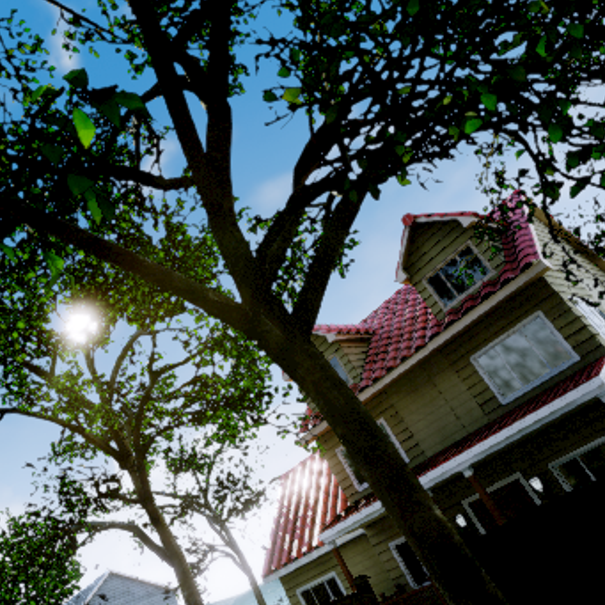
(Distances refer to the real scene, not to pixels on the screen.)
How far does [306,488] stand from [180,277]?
16.6 metres

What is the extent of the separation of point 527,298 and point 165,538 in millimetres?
14192

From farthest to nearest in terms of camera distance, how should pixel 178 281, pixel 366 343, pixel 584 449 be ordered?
pixel 366 343, pixel 584 449, pixel 178 281

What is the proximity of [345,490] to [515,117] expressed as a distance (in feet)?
47.2

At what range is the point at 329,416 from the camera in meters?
7.20

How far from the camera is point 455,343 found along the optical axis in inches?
619

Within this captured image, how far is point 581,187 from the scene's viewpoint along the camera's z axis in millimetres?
5159

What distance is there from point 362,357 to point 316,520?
5995 mm

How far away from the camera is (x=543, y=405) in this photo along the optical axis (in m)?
12.4

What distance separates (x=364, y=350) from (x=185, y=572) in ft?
32.6

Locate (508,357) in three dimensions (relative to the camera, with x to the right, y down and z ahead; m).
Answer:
(4.83, 1.42, 14.97)

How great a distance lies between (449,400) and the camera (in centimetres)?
1572

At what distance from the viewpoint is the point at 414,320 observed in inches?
693

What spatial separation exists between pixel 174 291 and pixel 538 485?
11.0 meters

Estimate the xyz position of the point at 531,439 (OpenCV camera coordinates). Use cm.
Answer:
(524, 332, 1452)

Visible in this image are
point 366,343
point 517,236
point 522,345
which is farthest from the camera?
point 366,343

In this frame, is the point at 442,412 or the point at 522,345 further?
the point at 442,412

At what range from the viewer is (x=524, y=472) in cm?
1456

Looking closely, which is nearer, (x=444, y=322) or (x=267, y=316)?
(x=267, y=316)

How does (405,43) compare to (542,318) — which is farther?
(542,318)

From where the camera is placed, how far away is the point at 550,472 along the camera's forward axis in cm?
1422

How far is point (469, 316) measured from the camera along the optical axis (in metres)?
15.0

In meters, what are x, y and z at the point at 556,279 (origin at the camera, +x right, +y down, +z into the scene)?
(5.96, -0.47, 15.29)
